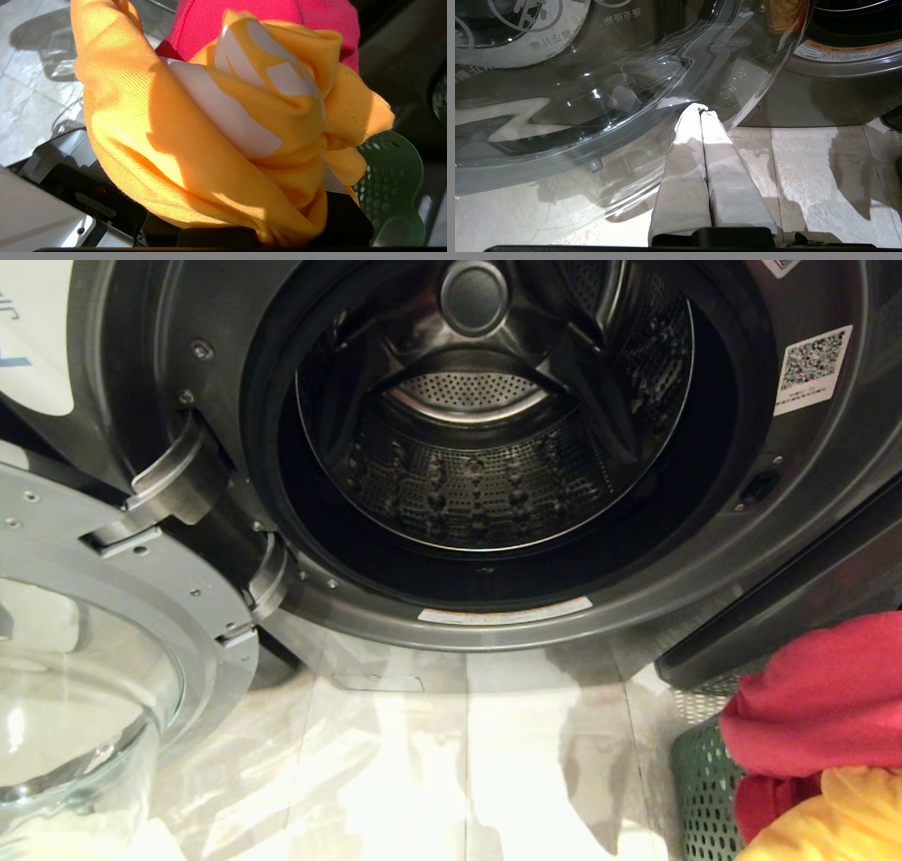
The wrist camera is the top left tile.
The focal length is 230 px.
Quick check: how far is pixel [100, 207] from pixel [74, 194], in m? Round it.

The segment joining pixel [100, 207] and pixel [74, 194] has a length of 0.08 metres.

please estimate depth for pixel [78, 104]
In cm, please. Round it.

Along the camera's viewing axis, pixel [78, 104] is 85 centimetres out.

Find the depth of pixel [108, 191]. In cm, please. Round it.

The depth of pixel [108, 191] is 57 centimetres.

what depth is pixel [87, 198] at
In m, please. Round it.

The camera is separated from pixel [87, 198] by 0.56 metres.

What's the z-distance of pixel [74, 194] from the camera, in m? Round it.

The camera sees pixel [74, 194] at a depth of 0.57 metres.

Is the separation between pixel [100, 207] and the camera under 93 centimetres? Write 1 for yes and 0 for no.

1

